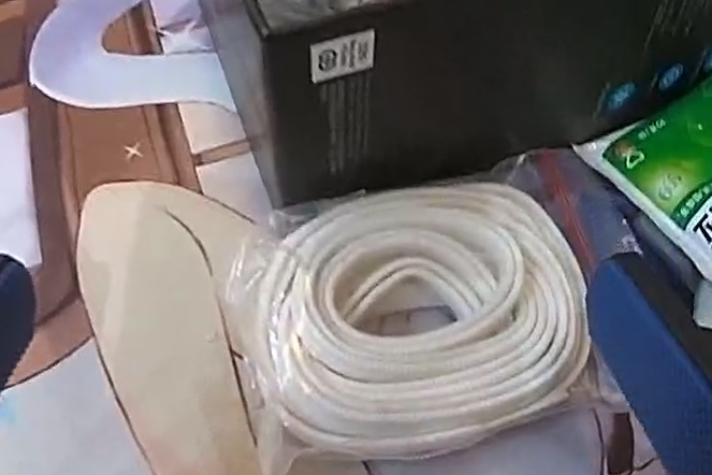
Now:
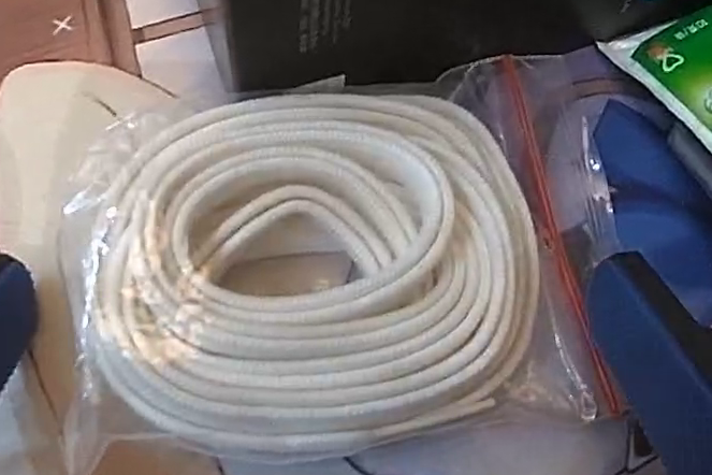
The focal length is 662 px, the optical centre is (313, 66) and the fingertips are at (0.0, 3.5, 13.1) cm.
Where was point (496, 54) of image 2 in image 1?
[487, 166]
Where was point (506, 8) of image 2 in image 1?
[496, 127]
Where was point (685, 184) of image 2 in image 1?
[647, 257]
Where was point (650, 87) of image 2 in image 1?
[615, 181]
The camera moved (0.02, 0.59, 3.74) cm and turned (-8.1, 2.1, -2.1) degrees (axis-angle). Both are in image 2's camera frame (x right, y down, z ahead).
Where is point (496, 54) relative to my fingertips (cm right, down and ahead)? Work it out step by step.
In image 1: (487, 166)
Lens distortion: small
Corrected for the turn = (487, 166) rotated by (8.1, -2.1, 2.1) degrees = (457, 77)
Parallax in x = 457 - 496 = -39 px
Pixels from centre = 457 - 313 = 144 px
Depth = (focal length × move right - pixels from centre × move ahead) / parallax = (662 × 0.02 - 144 × 3.74) / (-39) = (13.24 - 538.56) / (-39) = -525.32 / (-39) = 13.5 cm
Right of the camera = (x - centre x) × depth / focal length = (496 - 313) × 13.5 / 662 = 3.7 cm
Down from the camera = (y - centre y) × depth / focal length = (54 - 66) × 13.5 / 662 = -0.2 cm
Offset = (right, down, depth) - fingertips = (3.7, -0.2, 13.5) - (0.0, 3.5, 13.1) = (3.7, -3.7, 0.4) cm
Between the fingers? no
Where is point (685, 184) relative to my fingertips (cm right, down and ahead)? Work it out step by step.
In image 1: (647, 257)
Lens distortion: significant, but it mostly cancels in the depth
Corrected for the turn = (647, 257) rotated by (8.1, -2.1, 2.1) degrees = (602, 168)
Parallax in x = 602 - 685 = -83 px
Pixels from centre = 602 - 313 = 289 px
Depth = (focal length × move right - pixels from centre × move ahead) / parallax = (662 × 0.02 - 289 × 3.74) / (-83) = (13.24 - 1080.86) / (-83) = -1067.62 / (-83) = 12.9 cm
Right of the camera ≈ 8.3 cm
Down from the camera ≈ 2.6 cm
Offset = (right, down, depth) - fingertips = (8.3, 2.6, 12.9) - (0.0, 3.5, 13.1) = (8.3, -0.9, -0.2) cm
Between the fingers? no
